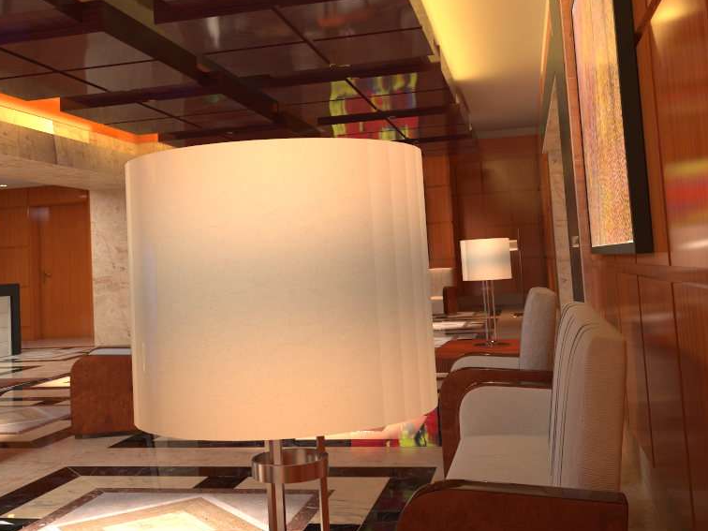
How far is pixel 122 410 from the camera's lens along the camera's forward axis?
19.9ft

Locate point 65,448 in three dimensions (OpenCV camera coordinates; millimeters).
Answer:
(-1991, 1254, 5769)

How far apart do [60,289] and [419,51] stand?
1086 cm

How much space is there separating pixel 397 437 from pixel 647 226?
3075 millimetres

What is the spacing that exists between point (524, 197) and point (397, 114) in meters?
8.31

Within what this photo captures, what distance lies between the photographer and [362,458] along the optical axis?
16.5 feet

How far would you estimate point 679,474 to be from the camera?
275 cm

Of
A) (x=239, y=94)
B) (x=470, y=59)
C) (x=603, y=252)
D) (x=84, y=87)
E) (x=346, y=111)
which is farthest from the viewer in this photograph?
(x=470, y=59)

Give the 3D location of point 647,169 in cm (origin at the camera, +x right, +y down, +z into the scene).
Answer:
(100, -33, 284)

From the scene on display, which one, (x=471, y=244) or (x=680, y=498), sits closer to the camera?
(x=680, y=498)

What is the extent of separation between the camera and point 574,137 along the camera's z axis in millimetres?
5918

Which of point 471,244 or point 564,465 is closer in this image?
point 564,465

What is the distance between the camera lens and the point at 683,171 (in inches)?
87.9

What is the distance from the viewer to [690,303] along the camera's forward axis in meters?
2.30

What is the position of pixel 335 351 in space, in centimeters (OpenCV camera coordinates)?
(-2, 8, 79)

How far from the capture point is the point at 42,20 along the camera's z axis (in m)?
6.85

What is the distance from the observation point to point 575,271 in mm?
6578

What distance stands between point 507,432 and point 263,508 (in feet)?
4.09

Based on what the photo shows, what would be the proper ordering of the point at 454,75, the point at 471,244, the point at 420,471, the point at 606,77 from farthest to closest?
the point at 454,75 → the point at 471,244 → the point at 420,471 → the point at 606,77

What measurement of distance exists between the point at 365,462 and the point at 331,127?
8.50m

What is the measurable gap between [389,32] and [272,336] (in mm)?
7200

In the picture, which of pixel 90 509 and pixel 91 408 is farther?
pixel 91 408

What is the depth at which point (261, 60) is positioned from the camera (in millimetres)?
8329
